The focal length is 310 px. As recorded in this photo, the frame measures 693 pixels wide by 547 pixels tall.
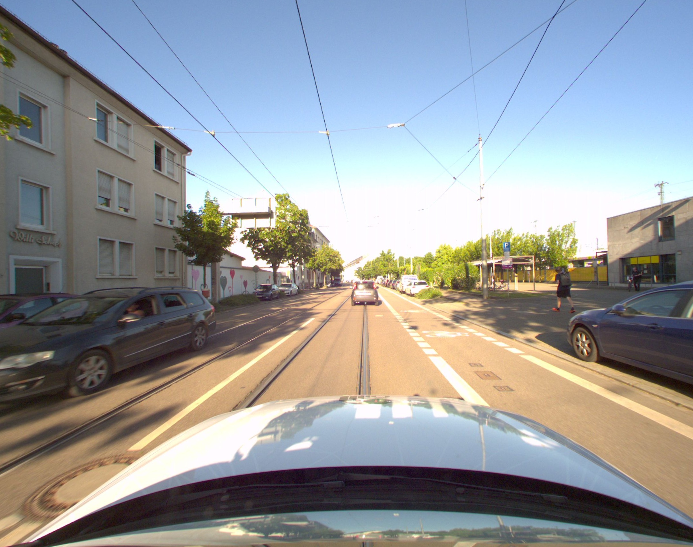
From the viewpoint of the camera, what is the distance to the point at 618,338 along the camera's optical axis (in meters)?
4.71

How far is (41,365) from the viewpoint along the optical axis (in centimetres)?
437

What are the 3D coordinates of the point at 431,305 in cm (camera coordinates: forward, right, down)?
(1828, 510, 191)

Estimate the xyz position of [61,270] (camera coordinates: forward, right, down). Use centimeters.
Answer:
(1316, -1153, -10)

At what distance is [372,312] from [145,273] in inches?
503

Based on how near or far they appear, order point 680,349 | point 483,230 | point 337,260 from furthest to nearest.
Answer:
point 337,260 > point 483,230 > point 680,349

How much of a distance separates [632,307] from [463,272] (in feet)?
72.6

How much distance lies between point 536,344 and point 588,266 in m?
41.6

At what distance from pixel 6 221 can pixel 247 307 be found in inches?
479

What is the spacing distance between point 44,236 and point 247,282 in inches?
782

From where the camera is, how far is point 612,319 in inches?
191

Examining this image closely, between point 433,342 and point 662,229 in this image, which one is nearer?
point 433,342

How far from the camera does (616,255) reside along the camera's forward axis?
28359mm

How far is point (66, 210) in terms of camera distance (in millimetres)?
13421

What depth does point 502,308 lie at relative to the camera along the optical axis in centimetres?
1403

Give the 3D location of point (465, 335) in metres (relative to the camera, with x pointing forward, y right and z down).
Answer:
(8.35, 3.28, 1.70)

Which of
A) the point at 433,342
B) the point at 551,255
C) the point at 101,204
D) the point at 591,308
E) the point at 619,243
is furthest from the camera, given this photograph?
the point at 551,255

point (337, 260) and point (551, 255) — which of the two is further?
point (337, 260)

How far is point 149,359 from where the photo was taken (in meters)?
5.75

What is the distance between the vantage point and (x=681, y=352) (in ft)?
12.1

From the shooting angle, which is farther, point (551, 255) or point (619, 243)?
point (551, 255)

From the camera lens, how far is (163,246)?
19243mm

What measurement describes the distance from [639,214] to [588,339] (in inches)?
1179
